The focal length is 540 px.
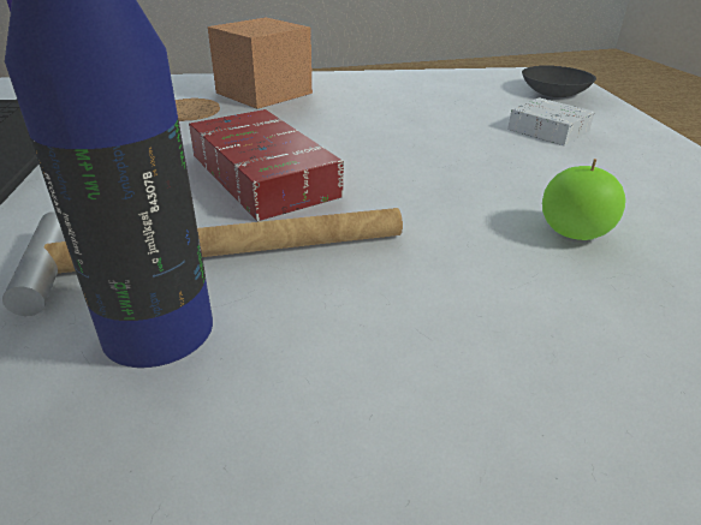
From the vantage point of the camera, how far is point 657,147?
2.189 ft

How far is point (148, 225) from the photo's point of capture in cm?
29.4

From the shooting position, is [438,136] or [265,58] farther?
[265,58]

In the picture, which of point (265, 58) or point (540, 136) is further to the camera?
point (265, 58)

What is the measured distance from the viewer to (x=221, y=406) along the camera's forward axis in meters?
0.32

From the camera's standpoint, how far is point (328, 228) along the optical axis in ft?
1.49

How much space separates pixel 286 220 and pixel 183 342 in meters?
0.15

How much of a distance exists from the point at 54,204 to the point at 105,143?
57mm

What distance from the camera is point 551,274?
43.8 cm

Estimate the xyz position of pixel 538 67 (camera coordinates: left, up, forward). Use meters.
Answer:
(-0.306, 0.318, 0.875)

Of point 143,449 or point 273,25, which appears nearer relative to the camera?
point 143,449

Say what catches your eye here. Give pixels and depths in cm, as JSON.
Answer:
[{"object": "box", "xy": [267, 163], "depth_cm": 51.3}, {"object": "hammer", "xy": [214, 243], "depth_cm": 43.7}]

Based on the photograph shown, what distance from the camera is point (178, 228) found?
1.021 ft

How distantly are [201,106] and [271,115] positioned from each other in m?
0.19

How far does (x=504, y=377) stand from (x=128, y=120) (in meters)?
0.27

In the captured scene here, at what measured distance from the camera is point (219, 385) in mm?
334

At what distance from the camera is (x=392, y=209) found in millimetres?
473

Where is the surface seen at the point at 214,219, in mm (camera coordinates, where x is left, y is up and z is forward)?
(129, 41, 505)
